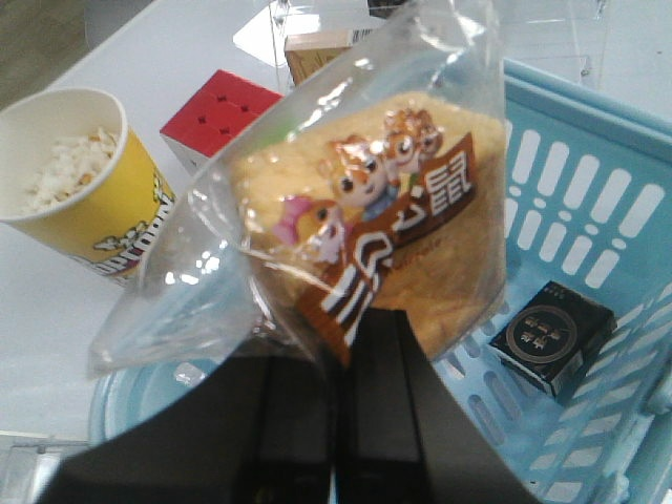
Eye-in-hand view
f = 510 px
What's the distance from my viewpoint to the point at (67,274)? About 0.525 metres
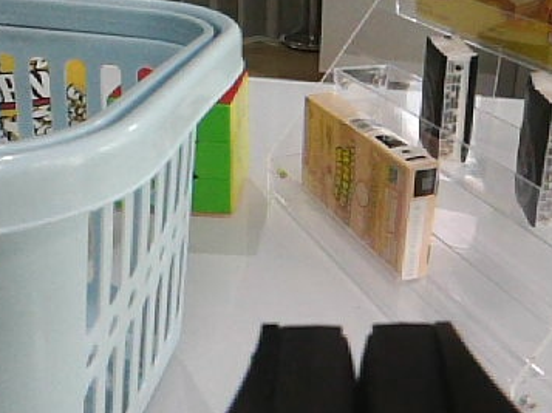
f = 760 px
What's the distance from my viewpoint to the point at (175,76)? About 0.281 metres
